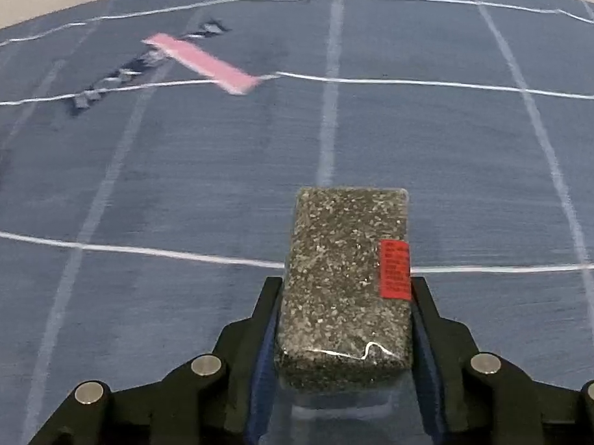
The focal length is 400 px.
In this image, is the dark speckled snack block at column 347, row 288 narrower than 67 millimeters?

Yep.

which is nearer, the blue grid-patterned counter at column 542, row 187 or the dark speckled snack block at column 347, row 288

The dark speckled snack block.

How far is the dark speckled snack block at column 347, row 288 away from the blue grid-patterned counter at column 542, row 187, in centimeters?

13.6 centimeters.

